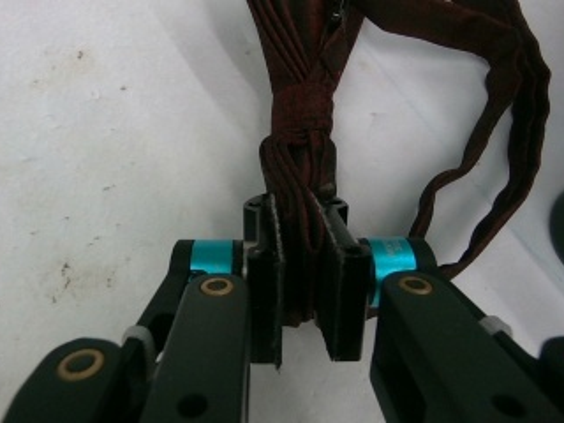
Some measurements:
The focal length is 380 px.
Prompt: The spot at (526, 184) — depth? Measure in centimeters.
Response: 13.1 cm

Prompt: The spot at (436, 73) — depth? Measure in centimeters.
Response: 14.1 cm

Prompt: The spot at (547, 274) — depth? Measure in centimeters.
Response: 12.7 cm

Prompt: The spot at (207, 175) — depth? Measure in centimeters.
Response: 12.3 cm

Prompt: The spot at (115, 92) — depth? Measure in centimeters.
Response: 12.7 cm

